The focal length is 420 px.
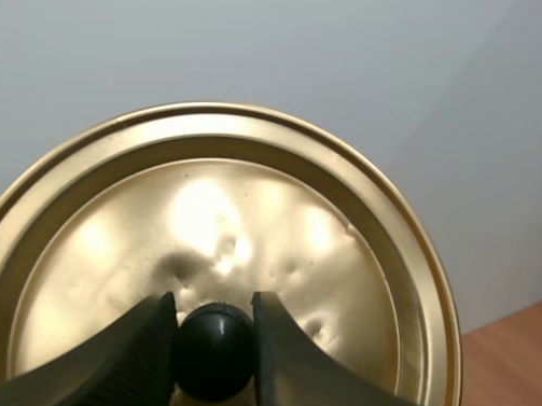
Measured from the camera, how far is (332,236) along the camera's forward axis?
0.506 feet

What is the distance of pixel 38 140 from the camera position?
38.8 cm

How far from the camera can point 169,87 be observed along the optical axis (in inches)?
16.22

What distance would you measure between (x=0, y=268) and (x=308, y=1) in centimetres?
39.8

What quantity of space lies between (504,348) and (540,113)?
34.2 cm

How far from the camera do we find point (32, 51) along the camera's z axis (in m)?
0.363

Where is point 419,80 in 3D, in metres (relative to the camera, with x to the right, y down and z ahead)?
(0.178, -0.147, 0.506)

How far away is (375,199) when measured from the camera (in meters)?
0.149

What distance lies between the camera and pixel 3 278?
0.438 ft

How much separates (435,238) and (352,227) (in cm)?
47.9

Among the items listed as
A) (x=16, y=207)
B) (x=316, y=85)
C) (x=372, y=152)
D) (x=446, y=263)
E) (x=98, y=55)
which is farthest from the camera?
(x=446, y=263)

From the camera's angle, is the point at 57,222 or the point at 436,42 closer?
the point at 57,222

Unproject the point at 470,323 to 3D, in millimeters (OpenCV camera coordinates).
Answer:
(314, 191, 664)

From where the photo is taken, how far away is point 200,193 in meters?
0.154

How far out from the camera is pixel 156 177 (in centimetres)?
15.4

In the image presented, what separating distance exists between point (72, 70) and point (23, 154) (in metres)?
0.093

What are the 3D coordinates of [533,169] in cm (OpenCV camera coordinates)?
(37.6, -4.8, 60.5)

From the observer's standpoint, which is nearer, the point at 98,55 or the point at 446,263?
the point at 98,55

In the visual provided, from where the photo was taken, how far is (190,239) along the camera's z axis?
149mm

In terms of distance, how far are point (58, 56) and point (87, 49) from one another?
0.086 feet

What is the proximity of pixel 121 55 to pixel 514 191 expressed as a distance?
55.0 centimetres

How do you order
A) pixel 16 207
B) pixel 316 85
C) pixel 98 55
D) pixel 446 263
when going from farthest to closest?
pixel 446 263, pixel 316 85, pixel 98 55, pixel 16 207
